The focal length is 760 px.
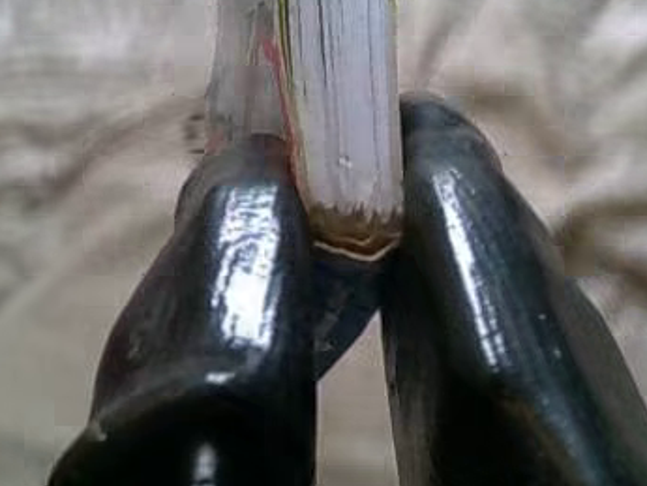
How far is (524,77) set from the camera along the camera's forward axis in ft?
1.414

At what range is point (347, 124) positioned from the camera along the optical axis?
0.070 metres

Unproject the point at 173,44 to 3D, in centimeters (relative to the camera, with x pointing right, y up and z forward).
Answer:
(-10.6, 13.8, 51.7)

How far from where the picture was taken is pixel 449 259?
64 mm

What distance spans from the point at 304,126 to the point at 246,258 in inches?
0.59

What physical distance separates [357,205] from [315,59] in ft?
0.046

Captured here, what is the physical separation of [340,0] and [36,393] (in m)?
0.352

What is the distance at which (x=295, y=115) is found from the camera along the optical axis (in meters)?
0.070

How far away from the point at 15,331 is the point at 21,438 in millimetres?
64

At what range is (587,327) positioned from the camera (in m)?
0.067

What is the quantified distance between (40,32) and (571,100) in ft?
1.269

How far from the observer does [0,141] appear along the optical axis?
1.616 ft

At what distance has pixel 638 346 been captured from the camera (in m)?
0.323

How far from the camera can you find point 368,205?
2.78 inches

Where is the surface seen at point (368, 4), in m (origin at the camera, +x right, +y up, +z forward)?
(0.004, 0.022, 0.068)

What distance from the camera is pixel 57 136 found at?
1.587 ft

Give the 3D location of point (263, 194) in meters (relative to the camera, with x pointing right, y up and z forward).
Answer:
(-0.006, 0.004, 0.068)
